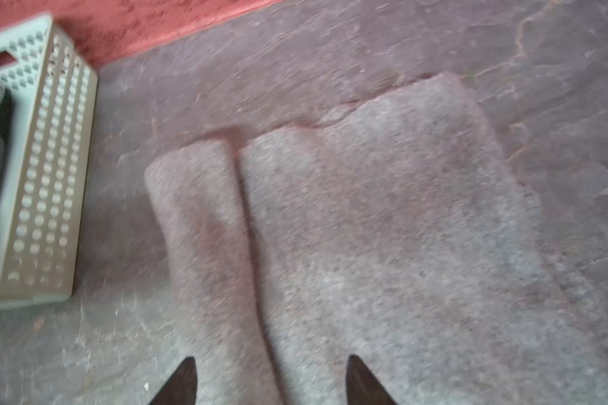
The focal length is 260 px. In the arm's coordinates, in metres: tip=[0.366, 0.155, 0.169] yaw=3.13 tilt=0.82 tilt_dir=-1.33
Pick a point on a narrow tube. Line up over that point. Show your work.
Narrow tube: at (205, 237)
Going straight down, the gripper lands at: (311, 341)
Offset right in the image: about -0.082 m
Offset up in the image: about 0.079 m
Image right, in the arm's axes = (cos(yaw), sin(yaw)) = (cos(3.13), sin(3.13)) = (-1.000, 0.012)
Image up, in the arm's axes = (-sin(yaw), cos(yaw)) = (-0.012, -1.000)
Move = offset right * image right + offset up * image up = -0.082 * (-1.000, 0.012) + 0.079 * (-0.012, -1.000) = (0.081, -0.080) m
Target = tip + move = (0.366, 0.155) + (0.081, -0.080) = (0.447, 0.075) m
Distance to move = sqrt(0.081^2 + (-0.080)^2) = 0.114 m
Already lined up (within 0.02 m)? 0.114 >= 0.02, so no
